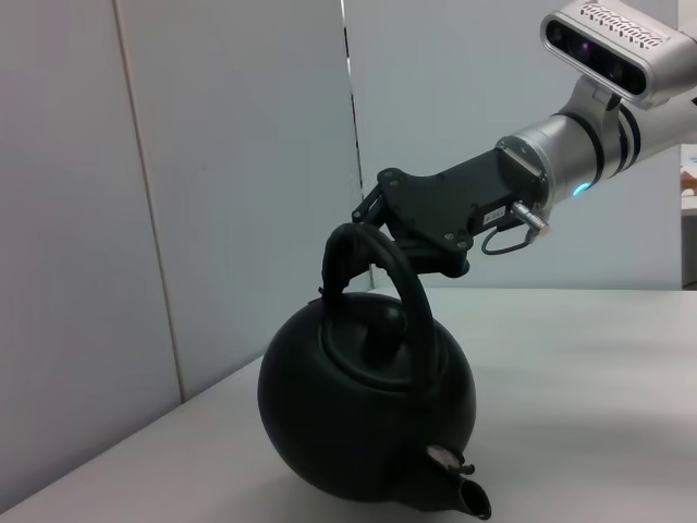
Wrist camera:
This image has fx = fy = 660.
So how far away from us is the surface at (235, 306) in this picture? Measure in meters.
~0.682 m.
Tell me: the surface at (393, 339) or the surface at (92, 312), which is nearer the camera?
The surface at (393, 339).
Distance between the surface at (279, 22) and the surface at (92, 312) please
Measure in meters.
~0.397 m.
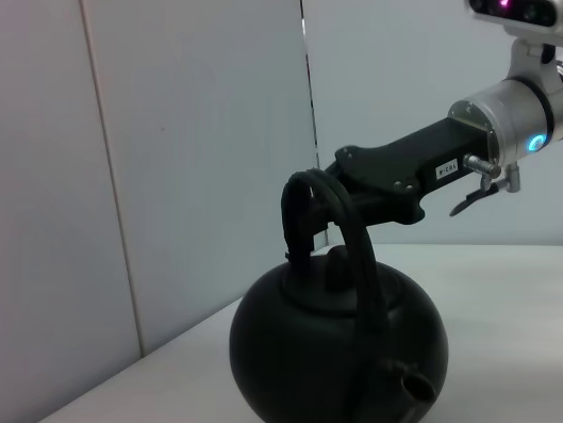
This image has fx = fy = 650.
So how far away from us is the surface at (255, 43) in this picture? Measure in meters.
~0.783 m.
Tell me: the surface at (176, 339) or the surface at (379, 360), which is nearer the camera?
The surface at (379, 360).
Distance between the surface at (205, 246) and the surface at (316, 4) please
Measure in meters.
~0.379 m.
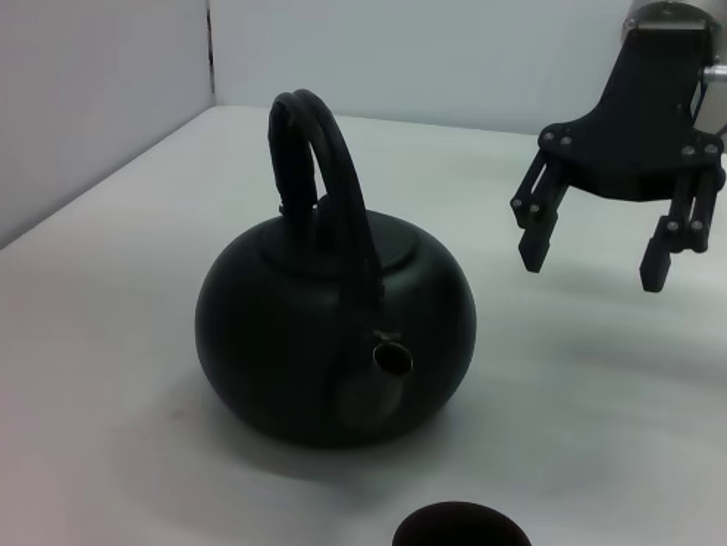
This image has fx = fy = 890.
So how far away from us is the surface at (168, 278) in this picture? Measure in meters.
~0.564 m.
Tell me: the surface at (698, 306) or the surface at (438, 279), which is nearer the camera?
The surface at (438, 279).
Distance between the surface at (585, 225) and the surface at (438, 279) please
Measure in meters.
~0.287 m.
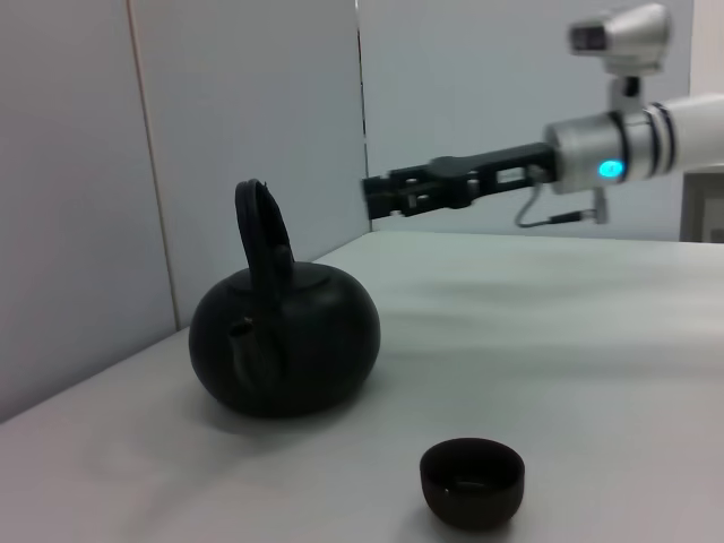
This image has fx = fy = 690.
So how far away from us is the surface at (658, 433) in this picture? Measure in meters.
~0.408 m.
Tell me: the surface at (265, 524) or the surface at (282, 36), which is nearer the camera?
The surface at (265, 524).
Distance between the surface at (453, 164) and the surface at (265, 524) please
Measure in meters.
~0.277 m.
